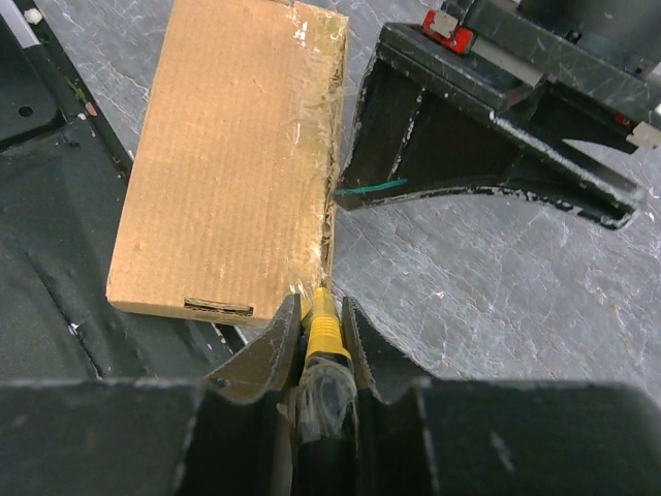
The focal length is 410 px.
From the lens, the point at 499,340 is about 27.8 centimetres away.
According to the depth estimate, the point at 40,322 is 19.6 centimetres from the camera.
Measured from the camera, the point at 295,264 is 19.1 centimetres away.
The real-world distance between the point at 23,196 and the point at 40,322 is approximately 6.6 centimetres.
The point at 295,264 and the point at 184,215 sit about 5.5 centimetres from each other.
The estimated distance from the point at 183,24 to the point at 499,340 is 27.3 centimetres.
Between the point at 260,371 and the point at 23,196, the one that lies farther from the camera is the point at 23,196.
